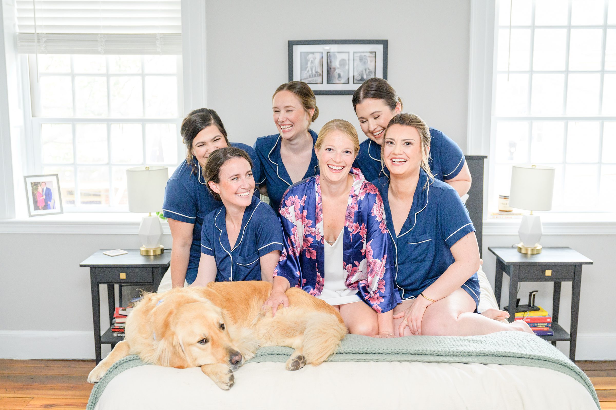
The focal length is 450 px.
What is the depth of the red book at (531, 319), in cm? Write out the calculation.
Edges: (515, 320), (551, 319)
Actual span ≈ 22.7 cm
Span in the image = √((551 − 515)² + (320 − 319)²) = 36 px
Depth = focal length × actual span / span in the image = 450 × 22.7 / 36 = 283.8 cm
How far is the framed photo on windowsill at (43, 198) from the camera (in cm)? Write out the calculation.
Edges: (41, 174), (46, 215)
Actual span ≈ 29.6 cm
Span in the image = √((46 − 41)² + (215 − 174)²) = 41 px
Depth = focal length × actual span / span in the image = 450 × 29.6 / 41 = 324.9 cm
